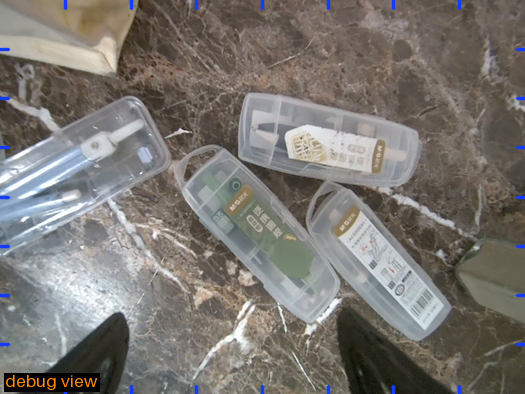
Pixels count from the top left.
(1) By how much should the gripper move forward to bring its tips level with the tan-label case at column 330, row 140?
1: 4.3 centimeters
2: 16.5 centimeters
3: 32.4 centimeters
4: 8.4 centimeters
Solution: 4
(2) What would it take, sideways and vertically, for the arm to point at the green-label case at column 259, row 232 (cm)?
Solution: 1.7 centimeters to the right, 0.4 centimeters up
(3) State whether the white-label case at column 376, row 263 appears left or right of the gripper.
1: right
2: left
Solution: 1
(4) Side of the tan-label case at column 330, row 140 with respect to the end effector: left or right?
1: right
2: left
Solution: 1
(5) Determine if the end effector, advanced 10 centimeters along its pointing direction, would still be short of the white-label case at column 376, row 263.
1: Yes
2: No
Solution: 2
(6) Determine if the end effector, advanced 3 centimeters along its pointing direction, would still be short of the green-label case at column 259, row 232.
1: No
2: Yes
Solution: 2
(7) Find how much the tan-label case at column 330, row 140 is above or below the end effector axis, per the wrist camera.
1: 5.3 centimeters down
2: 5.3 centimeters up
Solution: 2
